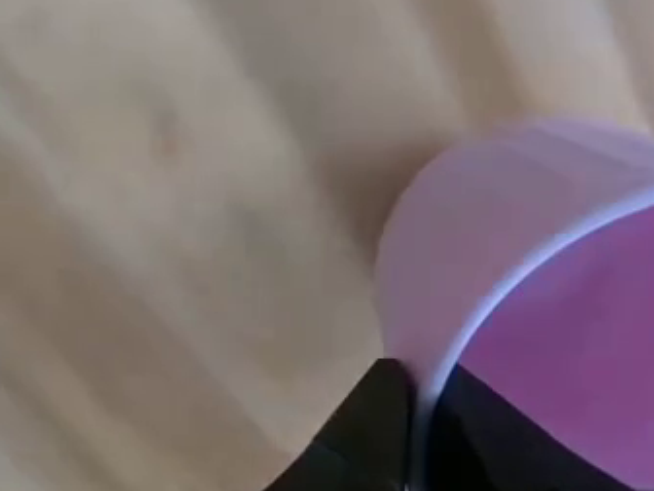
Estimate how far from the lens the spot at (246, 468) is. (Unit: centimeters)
20.4

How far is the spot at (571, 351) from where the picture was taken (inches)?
6.3

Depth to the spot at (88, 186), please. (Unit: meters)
0.162

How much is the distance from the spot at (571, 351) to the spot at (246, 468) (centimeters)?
11.0

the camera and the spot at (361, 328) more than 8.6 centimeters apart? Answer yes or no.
Yes.

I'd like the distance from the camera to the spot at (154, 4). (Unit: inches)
5.9

